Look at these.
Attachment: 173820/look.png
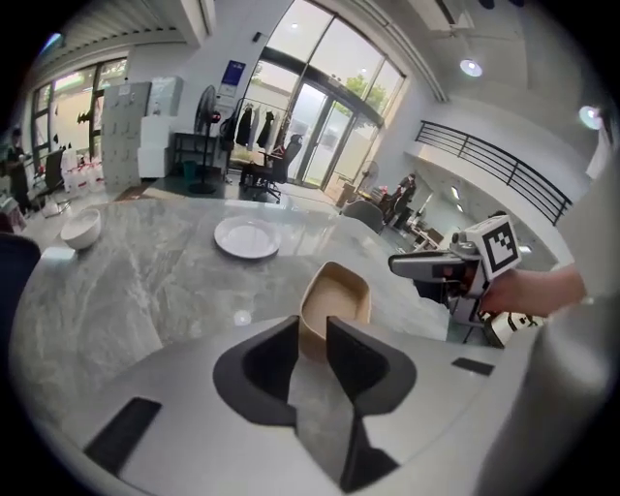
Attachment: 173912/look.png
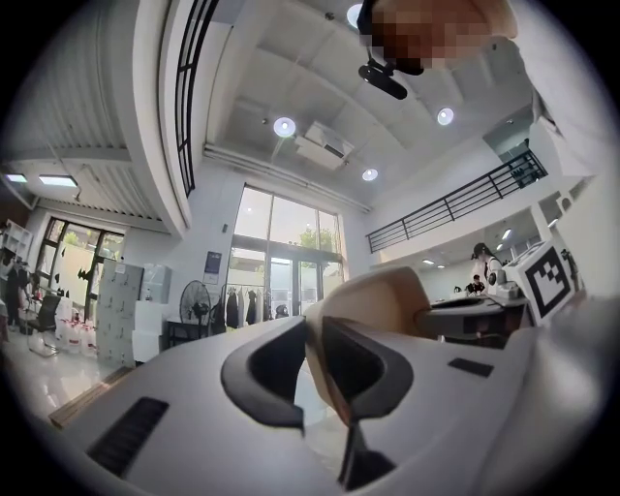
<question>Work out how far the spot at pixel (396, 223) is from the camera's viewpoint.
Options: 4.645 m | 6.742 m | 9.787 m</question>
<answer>4.645 m</answer>
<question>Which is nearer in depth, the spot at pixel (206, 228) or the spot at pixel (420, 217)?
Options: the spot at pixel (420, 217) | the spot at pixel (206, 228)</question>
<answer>the spot at pixel (206, 228)</answer>
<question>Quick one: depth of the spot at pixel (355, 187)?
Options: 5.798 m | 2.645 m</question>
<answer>5.798 m</answer>
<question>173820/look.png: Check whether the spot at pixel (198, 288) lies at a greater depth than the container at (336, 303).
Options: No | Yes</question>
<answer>No</answer>
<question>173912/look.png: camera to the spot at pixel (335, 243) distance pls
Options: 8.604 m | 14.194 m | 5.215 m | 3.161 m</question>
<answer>5.215 m</answer>
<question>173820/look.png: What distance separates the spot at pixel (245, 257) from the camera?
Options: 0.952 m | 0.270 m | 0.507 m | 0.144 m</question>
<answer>0.270 m</answer>
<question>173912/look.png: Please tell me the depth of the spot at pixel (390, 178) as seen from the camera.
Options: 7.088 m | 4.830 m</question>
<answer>4.830 m</answer>
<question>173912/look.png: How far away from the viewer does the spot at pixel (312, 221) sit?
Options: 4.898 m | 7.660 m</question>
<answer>4.898 m</answer>
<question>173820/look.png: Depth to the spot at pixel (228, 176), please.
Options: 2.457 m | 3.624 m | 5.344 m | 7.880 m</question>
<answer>2.457 m</answer>
